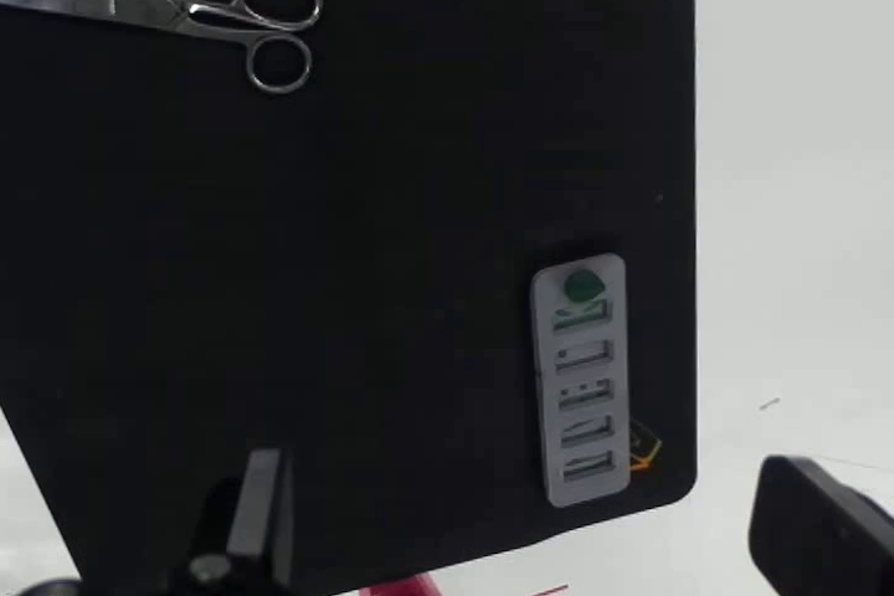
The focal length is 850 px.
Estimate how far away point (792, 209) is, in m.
0.45
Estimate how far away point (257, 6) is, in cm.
36.8
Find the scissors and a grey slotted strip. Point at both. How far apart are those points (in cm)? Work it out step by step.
Scissors: pixel (142, 10), depth ≈ 36.2 cm
Grey slotted strip: pixel (582, 379), depth ≈ 46.8 cm
Difference in the image plane ≈ 26.7 cm
Depth difference = 46.8 - 36.2 = 10.6 cm
Distance = √(difference in the image plane² + depth difference²) = √(26.7² + 10.6²) = 28.7 cm
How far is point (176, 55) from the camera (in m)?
0.37
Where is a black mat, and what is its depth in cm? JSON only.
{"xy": [317, 242], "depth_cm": 41.9}
